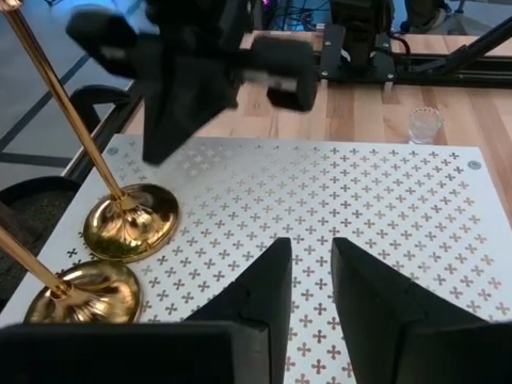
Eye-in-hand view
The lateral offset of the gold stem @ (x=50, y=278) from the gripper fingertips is 13.5 centimeters left.
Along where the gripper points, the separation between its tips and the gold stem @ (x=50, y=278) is 6.2 centimeters.
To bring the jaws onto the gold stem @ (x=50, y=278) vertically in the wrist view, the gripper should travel 5.0 centimeters down.
